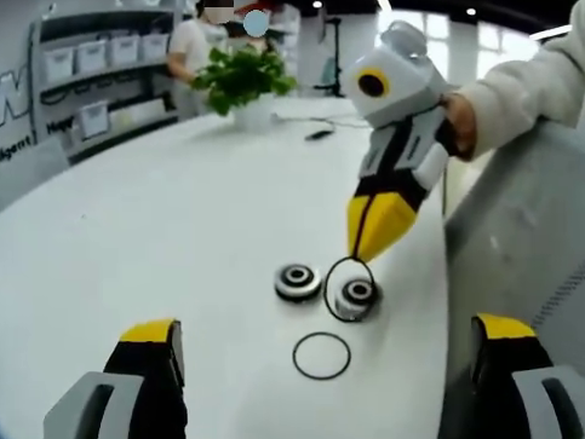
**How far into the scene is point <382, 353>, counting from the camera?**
174 millimeters

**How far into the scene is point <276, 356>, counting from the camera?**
182 millimeters

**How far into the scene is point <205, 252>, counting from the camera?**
297 millimeters

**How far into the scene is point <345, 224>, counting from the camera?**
333 millimeters

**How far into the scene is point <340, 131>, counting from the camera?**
794 millimeters

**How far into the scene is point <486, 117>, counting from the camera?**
191 millimeters

